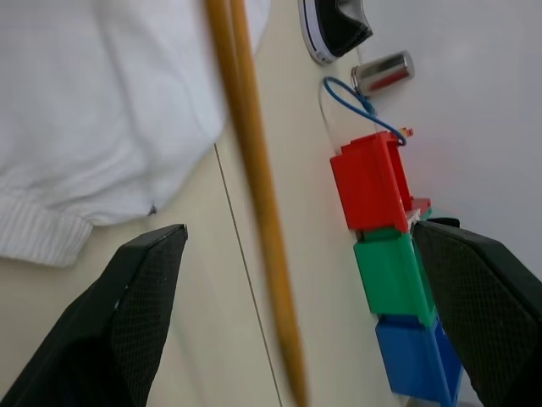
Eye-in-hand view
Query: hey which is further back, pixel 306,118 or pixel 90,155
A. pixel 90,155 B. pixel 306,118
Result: B
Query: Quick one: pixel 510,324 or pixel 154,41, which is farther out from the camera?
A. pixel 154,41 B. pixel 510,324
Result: A
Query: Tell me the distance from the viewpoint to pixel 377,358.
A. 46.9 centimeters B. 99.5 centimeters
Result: A
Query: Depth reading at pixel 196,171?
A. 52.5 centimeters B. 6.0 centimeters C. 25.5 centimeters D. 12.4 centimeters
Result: C
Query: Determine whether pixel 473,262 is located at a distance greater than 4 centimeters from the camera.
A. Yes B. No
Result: A
